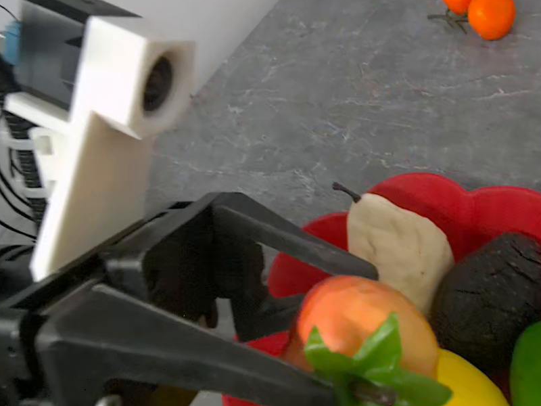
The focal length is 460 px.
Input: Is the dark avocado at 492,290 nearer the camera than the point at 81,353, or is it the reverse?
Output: Out of the dark avocado at 492,290 and the point at 81,353, closest to the camera is the point at 81,353.
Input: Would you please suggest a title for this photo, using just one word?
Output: Grasping
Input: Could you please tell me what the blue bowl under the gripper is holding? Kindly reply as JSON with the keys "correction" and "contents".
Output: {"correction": "The bowl is red, not blue.", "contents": "assorted fruit and vegetables, real or artificial"}
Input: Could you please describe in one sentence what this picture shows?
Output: A black robotic gripper reaches over a red bowl of assorted fruit and vegetables on a grey, marbled surface, with a few small orange-red tomatoes lying further away.
